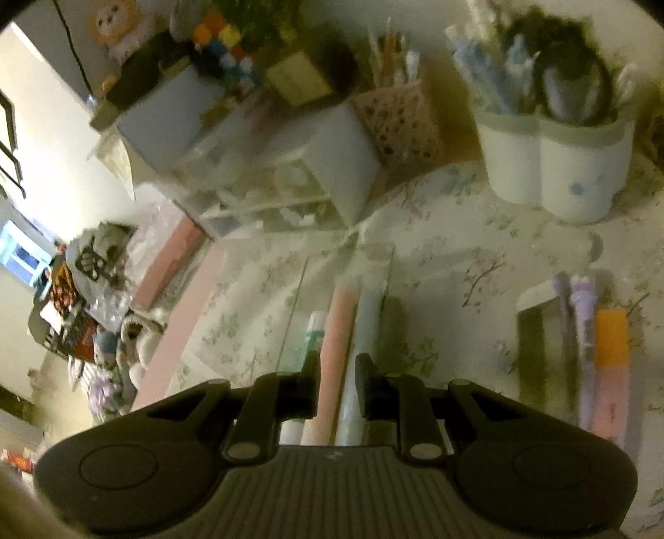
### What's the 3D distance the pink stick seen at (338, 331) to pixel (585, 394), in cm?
15.9 centimetres.

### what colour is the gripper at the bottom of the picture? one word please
black

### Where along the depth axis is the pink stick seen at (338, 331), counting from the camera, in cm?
19.5 centimetres.

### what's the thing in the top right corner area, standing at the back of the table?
a white pot holding pens and a plant

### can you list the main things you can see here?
there's a floral tablecloth with pens and sticks on it, a white pot, a pink woven holder, a small drawer unit, a colourful cube, and a pile of bags and plush toys off to the left.

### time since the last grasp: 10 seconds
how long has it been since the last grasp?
10 seconds

